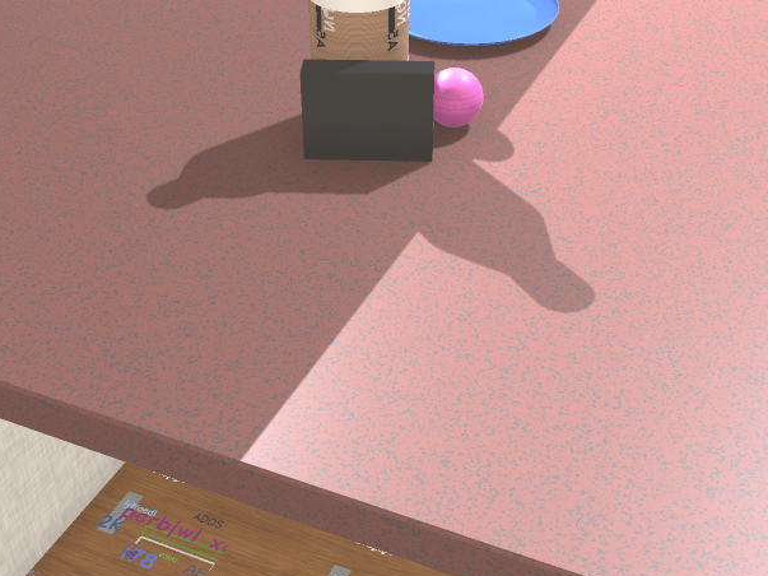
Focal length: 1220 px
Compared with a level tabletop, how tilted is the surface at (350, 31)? ~90 deg
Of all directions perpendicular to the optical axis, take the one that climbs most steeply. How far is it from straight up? ~36 deg
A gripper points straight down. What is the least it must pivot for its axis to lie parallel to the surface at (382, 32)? ~0 deg
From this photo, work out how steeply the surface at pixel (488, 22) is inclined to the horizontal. ~0 deg
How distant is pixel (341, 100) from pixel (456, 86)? ~0.088 metres
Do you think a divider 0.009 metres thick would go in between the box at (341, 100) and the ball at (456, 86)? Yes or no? yes
